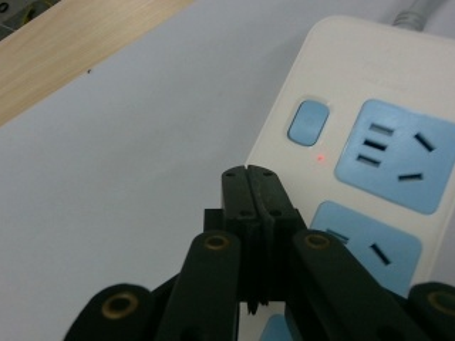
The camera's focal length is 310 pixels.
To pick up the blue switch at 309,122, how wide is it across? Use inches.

0.4 in

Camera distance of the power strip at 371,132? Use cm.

11.2 cm

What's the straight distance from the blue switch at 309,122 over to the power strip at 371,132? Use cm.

2.2 cm

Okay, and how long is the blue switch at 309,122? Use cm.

1.8 cm

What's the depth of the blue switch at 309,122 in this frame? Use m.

0.118 m

